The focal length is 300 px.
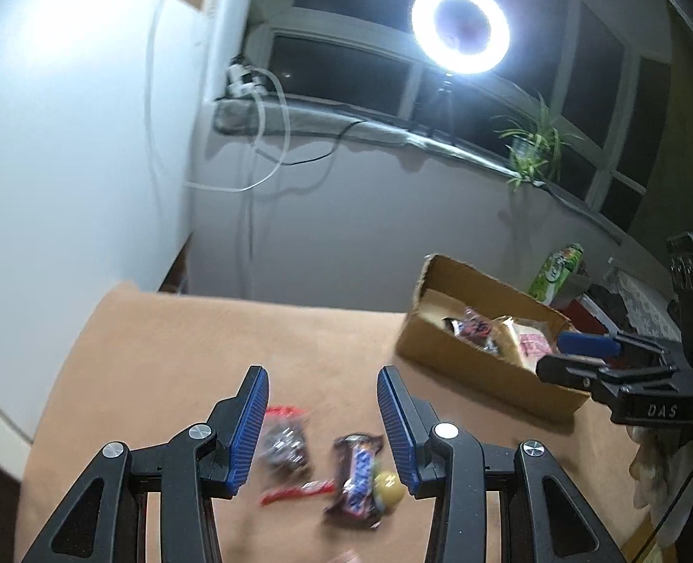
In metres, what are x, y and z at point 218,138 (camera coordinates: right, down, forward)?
(-0.275, -0.319, 0.570)

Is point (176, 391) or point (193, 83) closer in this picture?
point (176, 391)

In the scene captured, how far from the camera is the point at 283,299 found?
2.775 ft

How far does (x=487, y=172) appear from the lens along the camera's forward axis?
0.70 metres

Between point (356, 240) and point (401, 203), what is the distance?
0.15m

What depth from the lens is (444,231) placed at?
2.597ft

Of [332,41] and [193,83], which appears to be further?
[332,41]

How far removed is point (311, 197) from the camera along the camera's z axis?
0.69m

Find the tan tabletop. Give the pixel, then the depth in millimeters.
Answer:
[181, 343], 264 millimeters

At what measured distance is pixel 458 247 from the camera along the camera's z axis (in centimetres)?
82.9

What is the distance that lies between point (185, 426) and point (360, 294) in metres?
0.70

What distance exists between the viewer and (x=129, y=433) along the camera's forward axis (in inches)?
6.80

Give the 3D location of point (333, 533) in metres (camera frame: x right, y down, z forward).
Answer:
(-0.005, 0.179, 0.161)

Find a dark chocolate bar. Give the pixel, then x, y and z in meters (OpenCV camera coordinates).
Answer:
(357, 481), at (0.011, 0.145, 0.186)

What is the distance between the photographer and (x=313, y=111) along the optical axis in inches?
22.73

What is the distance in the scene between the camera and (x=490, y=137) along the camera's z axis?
1.38m

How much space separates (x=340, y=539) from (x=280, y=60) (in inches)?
60.13

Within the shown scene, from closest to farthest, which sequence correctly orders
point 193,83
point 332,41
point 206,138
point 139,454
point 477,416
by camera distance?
1. point 139,454
2. point 477,416
3. point 193,83
4. point 206,138
5. point 332,41

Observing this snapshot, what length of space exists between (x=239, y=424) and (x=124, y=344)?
250 millimetres
